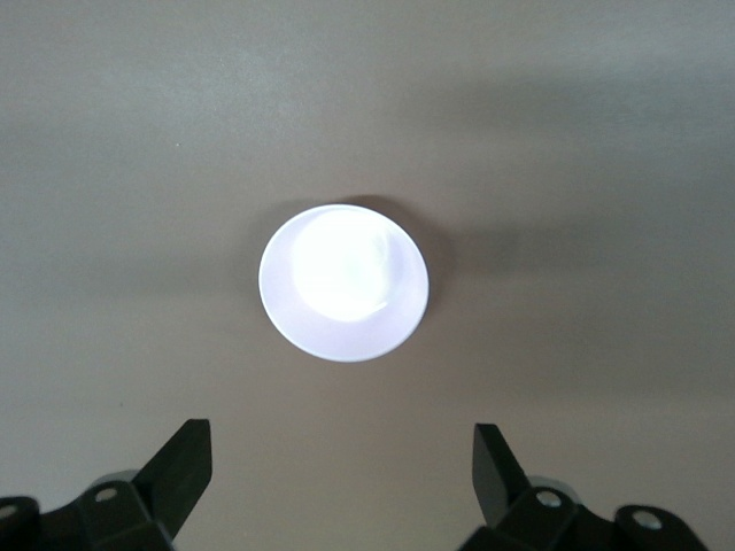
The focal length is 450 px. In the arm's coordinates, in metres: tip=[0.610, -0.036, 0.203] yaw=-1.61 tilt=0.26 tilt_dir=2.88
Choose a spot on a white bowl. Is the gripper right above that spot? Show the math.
White bowl: at (342, 278)
Going straight down, the gripper lands at: (372, 274)
Error right in the picture ≈ -0.024 m
Error up in the picture ≈ -0.003 m
Picture right, in the arm's axes = (cos(yaw), sin(yaw)) = (cos(-1.61), sin(-1.61)) = (-0.039, -0.999)
Picture up, in the arm's axes = (-sin(yaw), cos(yaw)) = (0.999, -0.039)
Move = error right × picture right + error up × picture up = -0.024 × (-0.039, -0.999) + (-0.003) × (0.999, -0.039) = (-0.002, 0.024) m
New position = tip + move = (0.610, -0.036) + (-0.002, 0.024) = (0.608, -0.012) m
Distance to move = √((-0.002)² + 0.024²) = 0.024 m
Lined up (within 0.02 m)? 0.024 ≥ 0.02, so no
